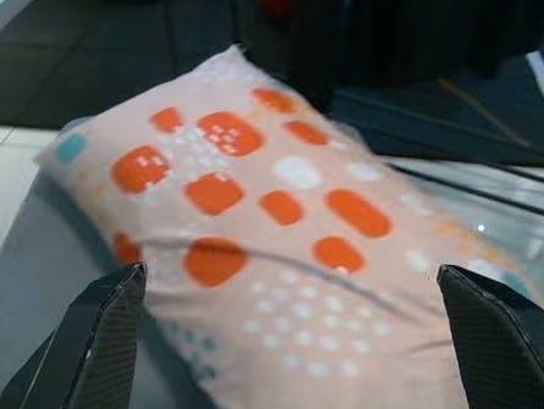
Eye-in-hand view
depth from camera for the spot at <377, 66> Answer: Its depth is about 86.2 cm.
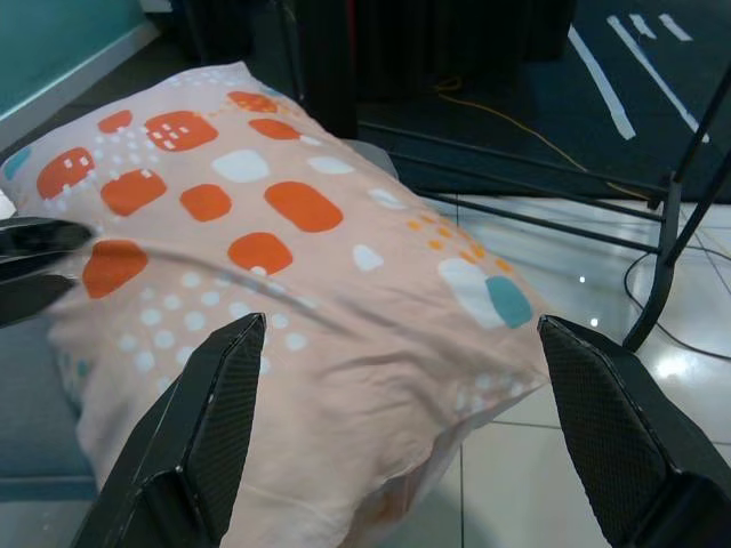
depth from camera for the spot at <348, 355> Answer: Its depth is about 30.1 cm.
